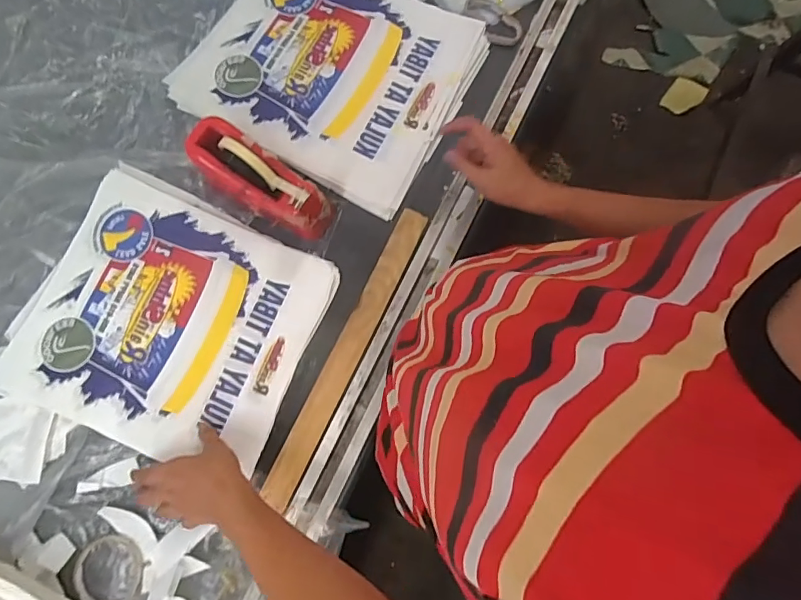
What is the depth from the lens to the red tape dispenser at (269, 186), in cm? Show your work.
Edges: (189, 133), (327, 231)
Actual span parallel to the image plane ≈ 23.6 cm
Span in the image = √((327 - 189)² + (231 - 133)²) = 169 px
Focal length ≈ 480 px
Depth = focal length × actual span / span in the image = 480 × 23.6 / 169 = 67.0 cm
